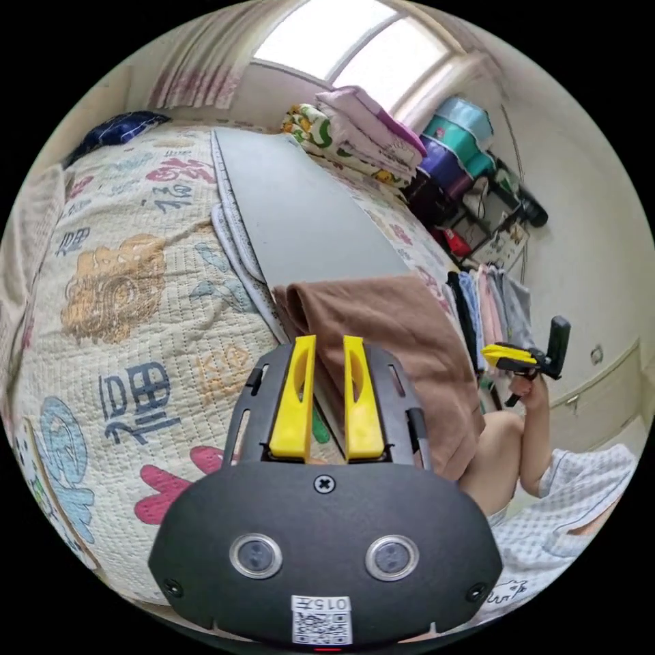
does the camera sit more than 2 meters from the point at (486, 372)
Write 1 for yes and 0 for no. 0
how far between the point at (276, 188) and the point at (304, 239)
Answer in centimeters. approx. 29.1 centimeters
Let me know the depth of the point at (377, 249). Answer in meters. approx. 0.658 meters
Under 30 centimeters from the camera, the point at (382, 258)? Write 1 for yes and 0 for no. 0
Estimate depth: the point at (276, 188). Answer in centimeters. approx. 53.3 centimeters
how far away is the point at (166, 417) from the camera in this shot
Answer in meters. approx. 0.190 meters
